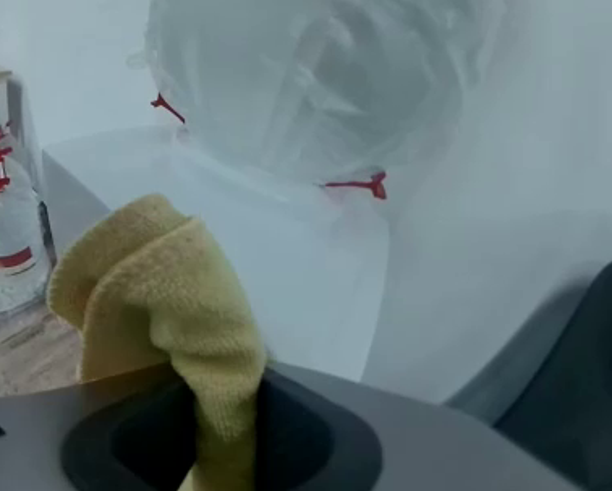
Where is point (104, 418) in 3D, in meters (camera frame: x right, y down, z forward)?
(-0.050, 0.049, 0.043)

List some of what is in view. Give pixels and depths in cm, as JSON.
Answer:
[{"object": "white cabinet", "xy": [266, 245], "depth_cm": 15.0}, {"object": "cloth", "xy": [172, 305], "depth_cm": 6.9}]

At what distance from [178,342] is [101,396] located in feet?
0.103

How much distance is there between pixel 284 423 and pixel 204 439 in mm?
36

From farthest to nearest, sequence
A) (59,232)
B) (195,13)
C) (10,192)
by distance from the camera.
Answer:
(10,192) > (59,232) > (195,13)

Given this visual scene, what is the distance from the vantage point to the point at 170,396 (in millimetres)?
65

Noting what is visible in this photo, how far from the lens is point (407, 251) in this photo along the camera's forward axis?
364mm

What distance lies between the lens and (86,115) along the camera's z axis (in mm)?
448

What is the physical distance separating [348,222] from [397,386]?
0.402 meters

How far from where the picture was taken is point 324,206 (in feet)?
0.655

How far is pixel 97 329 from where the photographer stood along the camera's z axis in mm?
66

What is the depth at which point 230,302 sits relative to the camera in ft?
0.264

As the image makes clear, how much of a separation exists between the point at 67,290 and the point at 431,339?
0.480m

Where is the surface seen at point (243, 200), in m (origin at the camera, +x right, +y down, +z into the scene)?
(-0.042, -0.032, 0.164)

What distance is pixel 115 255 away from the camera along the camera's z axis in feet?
0.220

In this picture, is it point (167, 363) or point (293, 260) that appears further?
point (293, 260)

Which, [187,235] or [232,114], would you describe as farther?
[232,114]

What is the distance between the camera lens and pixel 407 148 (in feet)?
0.494
